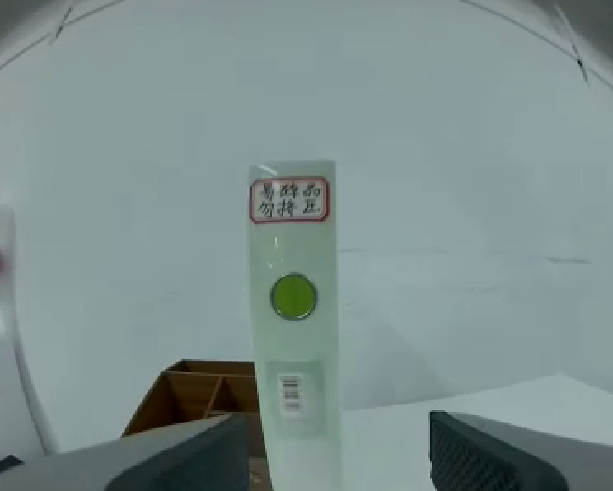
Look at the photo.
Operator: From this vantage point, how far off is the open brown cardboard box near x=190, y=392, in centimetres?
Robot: 30.9 cm.
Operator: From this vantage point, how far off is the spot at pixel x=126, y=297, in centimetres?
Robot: 60.0 cm.
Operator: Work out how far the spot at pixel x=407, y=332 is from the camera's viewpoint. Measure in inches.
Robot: 22.9 in.
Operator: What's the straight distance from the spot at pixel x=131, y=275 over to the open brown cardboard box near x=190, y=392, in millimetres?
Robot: 440 mm.
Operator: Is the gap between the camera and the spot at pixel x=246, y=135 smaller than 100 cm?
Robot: Yes.
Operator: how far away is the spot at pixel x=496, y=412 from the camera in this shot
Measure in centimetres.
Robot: 29.2 cm.
